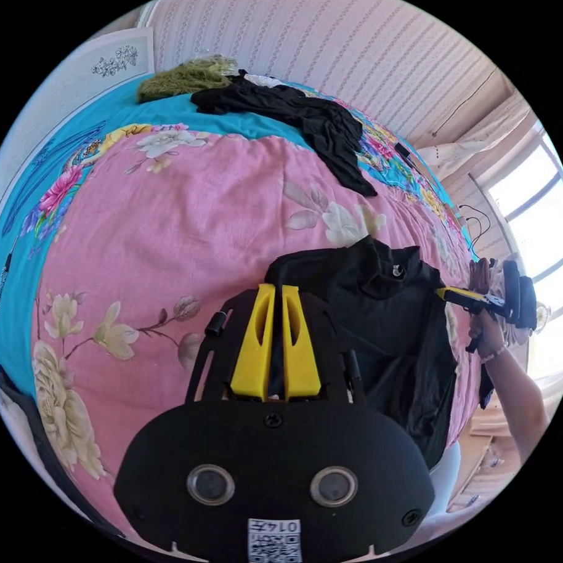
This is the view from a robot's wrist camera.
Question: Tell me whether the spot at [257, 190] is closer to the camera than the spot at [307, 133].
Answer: yes

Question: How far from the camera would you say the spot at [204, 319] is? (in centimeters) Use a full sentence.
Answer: The depth at the spot at [204, 319] is 15.0 centimetres.

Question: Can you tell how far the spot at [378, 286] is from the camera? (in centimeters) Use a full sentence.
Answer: The depth of the spot at [378, 286] is 22.6 centimetres.

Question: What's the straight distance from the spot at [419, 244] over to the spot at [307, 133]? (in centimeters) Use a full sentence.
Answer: The Euclidean distance from the spot at [419, 244] to the spot at [307, 133] measures 36.7 centimetres.

